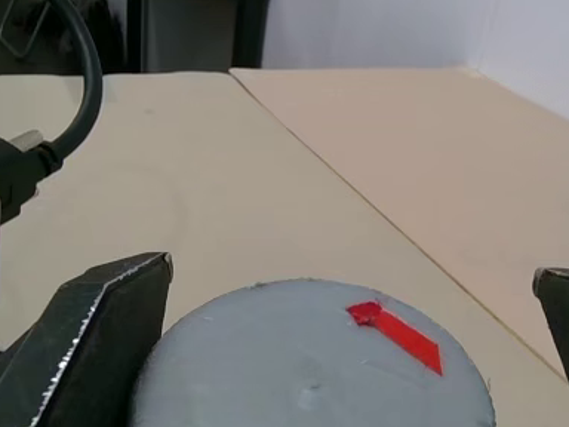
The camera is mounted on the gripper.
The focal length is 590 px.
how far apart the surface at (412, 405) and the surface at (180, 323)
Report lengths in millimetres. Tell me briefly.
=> The surface at (412, 405) and the surface at (180, 323) sit about 32 millimetres from each other.
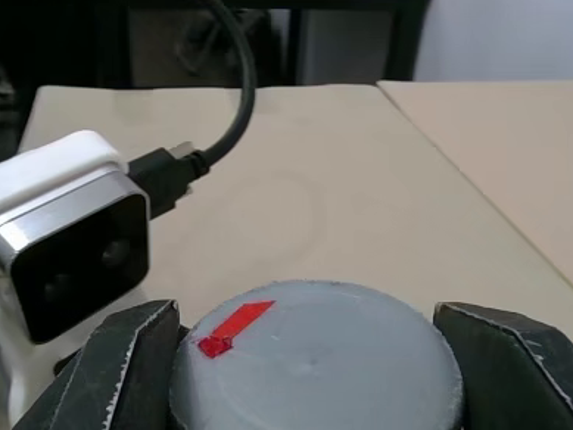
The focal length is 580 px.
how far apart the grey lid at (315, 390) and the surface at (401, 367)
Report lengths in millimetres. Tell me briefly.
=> The grey lid at (315, 390) and the surface at (401, 367) sit about 14 millimetres from each other.
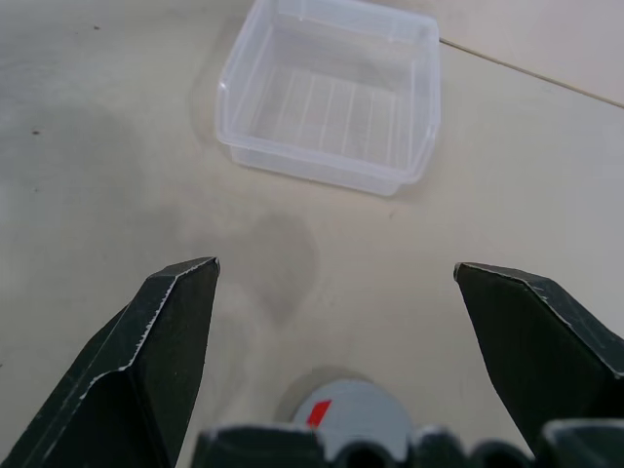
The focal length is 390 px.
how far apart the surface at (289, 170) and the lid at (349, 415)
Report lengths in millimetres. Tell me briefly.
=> The surface at (289, 170) and the lid at (349, 415) sit about 130 millimetres from each other.
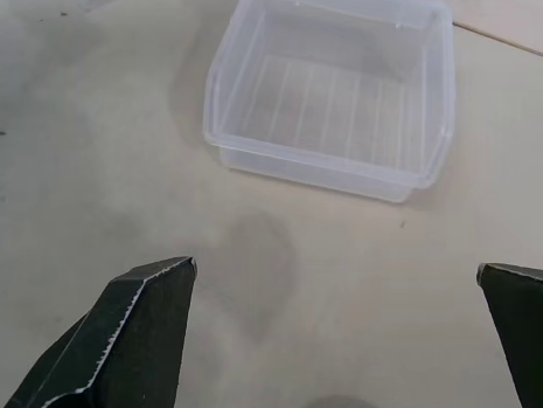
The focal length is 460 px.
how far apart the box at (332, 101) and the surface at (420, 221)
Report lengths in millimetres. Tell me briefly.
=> The box at (332, 101) and the surface at (420, 221) sit about 87 millimetres from each other.
